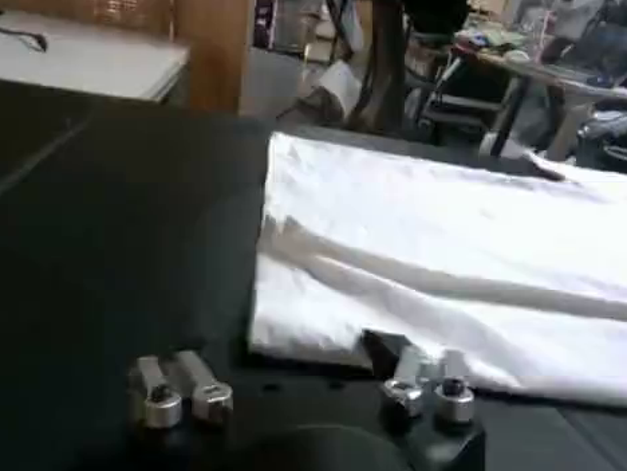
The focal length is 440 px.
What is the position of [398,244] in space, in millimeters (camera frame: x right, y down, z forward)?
(65, 7, 349)

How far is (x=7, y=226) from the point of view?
0.919 feet

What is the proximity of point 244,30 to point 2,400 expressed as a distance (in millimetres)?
933

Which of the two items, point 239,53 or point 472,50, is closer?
point 239,53

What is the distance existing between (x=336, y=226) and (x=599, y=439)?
206mm

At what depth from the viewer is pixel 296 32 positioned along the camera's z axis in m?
5.60

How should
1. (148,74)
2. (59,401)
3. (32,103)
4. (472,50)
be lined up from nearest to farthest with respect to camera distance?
(59,401) → (32,103) → (148,74) → (472,50)

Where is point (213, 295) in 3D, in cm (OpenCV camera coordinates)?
(-6.1, 3.7, 26.4)

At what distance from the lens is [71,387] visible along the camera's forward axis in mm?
189

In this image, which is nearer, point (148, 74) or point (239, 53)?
point (148, 74)

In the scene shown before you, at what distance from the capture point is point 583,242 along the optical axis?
41.2 cm

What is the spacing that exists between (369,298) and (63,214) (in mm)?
225

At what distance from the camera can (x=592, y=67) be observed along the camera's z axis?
1766mm

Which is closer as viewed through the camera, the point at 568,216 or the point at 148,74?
the point at 568,216

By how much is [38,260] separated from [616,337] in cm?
35.7

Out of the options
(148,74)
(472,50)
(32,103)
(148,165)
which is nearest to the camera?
(148,165)

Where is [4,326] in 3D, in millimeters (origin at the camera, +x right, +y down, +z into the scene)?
(-157, 46, 210)

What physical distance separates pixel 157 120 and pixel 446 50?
207.2 centimetres

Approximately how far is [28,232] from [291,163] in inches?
9.82

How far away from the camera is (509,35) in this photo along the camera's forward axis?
2170 millimetres

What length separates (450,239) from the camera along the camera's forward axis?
0.37 metres

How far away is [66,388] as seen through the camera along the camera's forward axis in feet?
0.62

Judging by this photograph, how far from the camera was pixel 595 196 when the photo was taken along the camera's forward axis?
1.735 feet
